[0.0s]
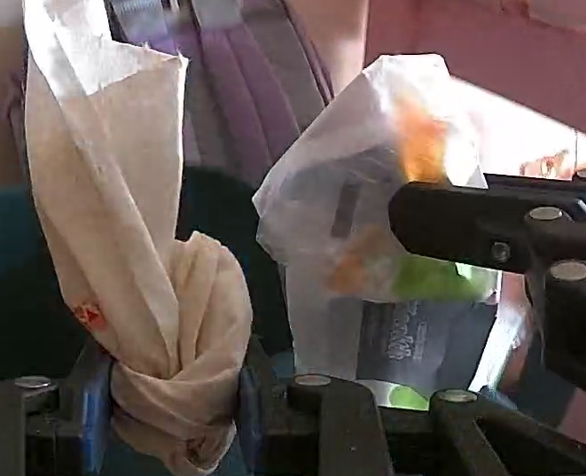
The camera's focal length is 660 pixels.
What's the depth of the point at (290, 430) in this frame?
99 millimeters

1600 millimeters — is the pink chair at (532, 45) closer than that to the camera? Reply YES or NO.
YES

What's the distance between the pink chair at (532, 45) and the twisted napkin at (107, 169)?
649 millimeters

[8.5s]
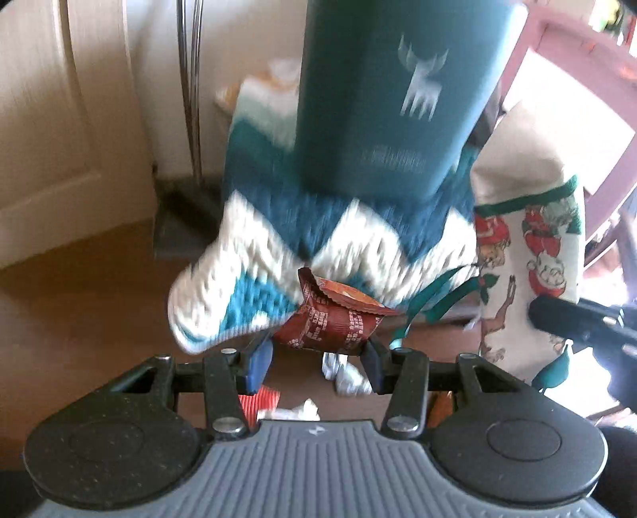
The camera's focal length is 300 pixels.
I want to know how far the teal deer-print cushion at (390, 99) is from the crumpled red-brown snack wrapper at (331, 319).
212 millimeters

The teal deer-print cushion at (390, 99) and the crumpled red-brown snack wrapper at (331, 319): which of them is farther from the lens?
The teal deer-print cushion

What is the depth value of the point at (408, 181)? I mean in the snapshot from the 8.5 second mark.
320 millimeters

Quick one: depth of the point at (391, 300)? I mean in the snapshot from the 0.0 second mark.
167 millimeters

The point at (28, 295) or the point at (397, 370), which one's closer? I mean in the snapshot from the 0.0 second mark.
The point at (397, 370)

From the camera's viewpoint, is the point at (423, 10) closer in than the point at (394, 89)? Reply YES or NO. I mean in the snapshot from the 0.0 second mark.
NO

